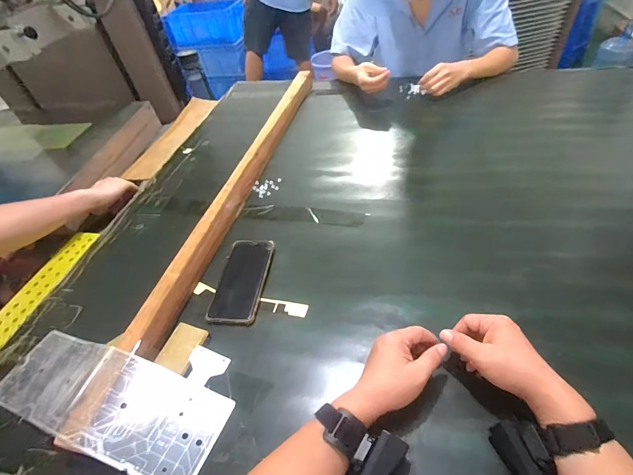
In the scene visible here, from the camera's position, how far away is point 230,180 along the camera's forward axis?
0.736 metres

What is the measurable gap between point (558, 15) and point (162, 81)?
6.799 feet

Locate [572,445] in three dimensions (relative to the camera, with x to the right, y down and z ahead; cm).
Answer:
(24.1, 19.5, 29.3)

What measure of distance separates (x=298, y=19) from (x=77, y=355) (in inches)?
95.49

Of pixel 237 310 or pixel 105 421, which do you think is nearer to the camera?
pixel 105 421

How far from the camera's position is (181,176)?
85.3cm

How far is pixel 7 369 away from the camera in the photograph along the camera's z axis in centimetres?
51.3

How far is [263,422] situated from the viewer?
41.5cm

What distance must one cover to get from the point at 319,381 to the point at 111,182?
0.657 m

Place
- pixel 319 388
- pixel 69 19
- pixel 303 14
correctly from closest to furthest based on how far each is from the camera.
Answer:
pixel 319 388, pixel 69 19, pixel 303 14

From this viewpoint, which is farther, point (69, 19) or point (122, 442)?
point (69, 19)

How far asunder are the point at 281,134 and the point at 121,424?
696 mm

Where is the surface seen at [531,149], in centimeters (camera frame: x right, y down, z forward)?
(53.8, -21.7, 82.4)

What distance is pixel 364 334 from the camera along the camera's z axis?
487 mm

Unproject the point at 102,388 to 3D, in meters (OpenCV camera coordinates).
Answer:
(-0.266, 0.190, 0.434)

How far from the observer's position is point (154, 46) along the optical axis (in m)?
1.212

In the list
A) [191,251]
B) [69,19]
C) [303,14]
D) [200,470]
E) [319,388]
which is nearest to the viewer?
[200,470]

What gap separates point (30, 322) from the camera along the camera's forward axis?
571 millimetres

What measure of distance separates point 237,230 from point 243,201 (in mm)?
83

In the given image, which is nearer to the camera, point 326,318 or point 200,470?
point 200,470

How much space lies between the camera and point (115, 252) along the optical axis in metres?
0.679

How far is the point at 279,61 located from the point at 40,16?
184.1 centimetres

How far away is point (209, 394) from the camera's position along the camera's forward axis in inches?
17.41
